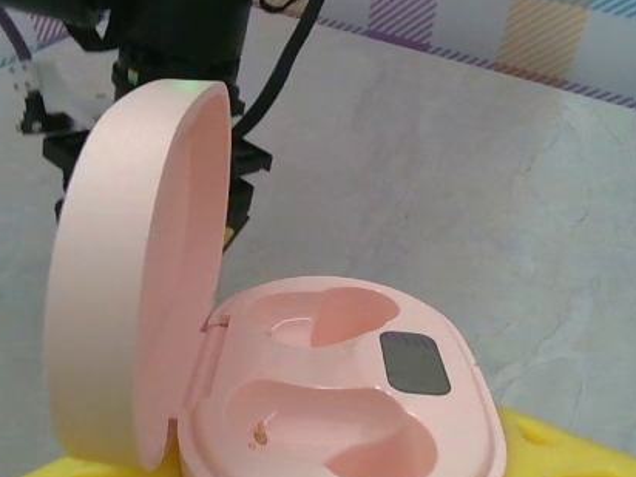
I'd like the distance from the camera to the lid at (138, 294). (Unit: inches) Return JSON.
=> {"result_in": 2.2}
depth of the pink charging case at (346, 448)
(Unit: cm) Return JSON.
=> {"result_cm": 7.0}
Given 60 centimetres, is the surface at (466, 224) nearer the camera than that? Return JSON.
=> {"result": true}
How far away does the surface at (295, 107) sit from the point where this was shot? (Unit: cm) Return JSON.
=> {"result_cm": 60.7}
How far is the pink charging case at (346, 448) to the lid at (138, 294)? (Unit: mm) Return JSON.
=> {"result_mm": 31}
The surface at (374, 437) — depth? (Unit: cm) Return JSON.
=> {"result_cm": 7.1}
